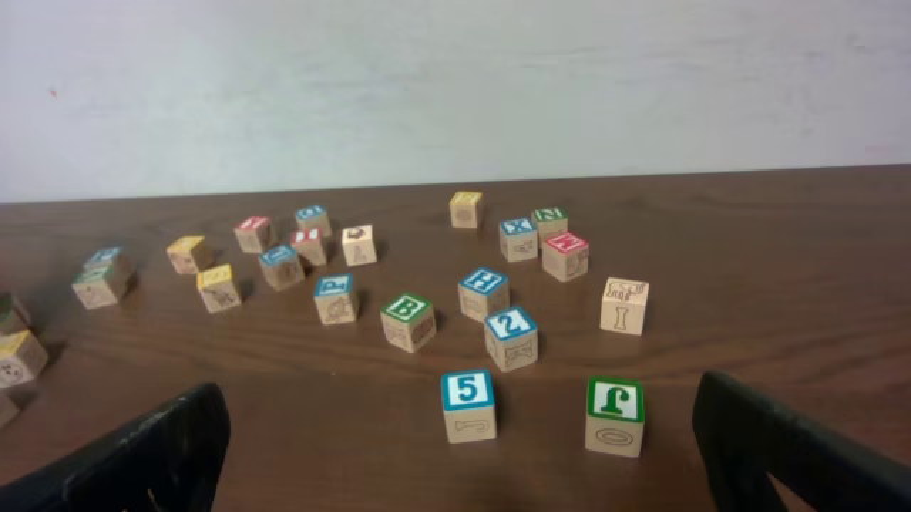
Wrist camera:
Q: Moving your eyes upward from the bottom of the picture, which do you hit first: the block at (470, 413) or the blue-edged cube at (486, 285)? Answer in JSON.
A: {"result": "the block"}
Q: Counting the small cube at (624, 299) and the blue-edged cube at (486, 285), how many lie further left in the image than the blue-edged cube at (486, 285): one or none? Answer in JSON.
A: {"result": "none"}
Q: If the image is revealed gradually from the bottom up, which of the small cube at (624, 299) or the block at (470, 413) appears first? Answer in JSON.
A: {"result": "the block"}
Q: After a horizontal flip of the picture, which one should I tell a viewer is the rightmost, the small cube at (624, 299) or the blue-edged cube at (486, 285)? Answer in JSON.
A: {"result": "the blue-edged cube"}
